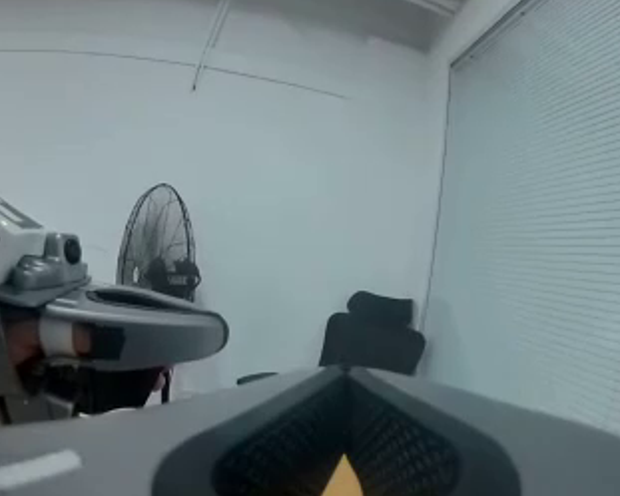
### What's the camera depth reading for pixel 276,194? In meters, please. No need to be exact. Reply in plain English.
Pixel 276,194 appears at a camera distance of 1.6 meters.

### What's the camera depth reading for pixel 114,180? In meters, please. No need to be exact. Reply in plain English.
Pixel 114,180 appears at a camera distance of 1.5 meters.

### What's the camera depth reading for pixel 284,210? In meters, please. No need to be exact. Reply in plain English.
Pixel 284,210 appears at a camera distance of 1.6 meters.

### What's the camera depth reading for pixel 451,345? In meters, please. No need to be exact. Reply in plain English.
Pixel 451,345 appears at a camera distance of 1.2 meters.

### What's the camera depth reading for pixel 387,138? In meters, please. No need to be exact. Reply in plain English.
Pixel 387,138 appears at a camera distance of 1.6 meters.

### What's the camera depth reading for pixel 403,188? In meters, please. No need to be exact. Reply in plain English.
Pixel 403,188 appears at a camera distance of 1.7 meters.

